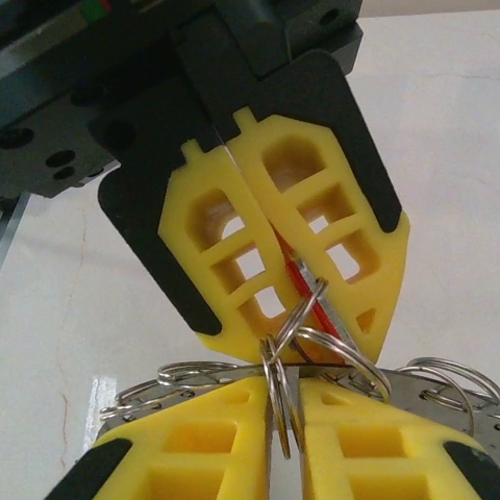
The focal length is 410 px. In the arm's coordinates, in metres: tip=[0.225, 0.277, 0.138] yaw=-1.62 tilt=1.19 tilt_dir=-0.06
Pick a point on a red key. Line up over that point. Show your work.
Red key: pixel (296, 276)
Going straight down, the gripper lands at: (286, 396)
Gap right in the image ≈ 0.001 m
Gap up in the image ≈ 0.015 m
Image right, in the arm's axes = (cos(yaw), sin(yaw)) = (cos(-1.62), sin(-1.62)) = (-0.049, -0.999)
Image up, in the arm's axes = (-sin(yaw), cos(yaw)) = (0.999, -0.049)
Move = gap right × image right + gap up × image up = 0.001 × (-0.049, -0.999) + 0.015 × (0.999, -0.049) = (0.015, -0.002) m
Goal = tip + move = (0.225, 0.277) + (0.015, -0.002) = (0.240, 0.275) m
Distance to move = √(0.015² + (-0.002)²) = 0.015 m
Lined up before the move (within 0.02 m)? 0.015 < 0.02, so yes
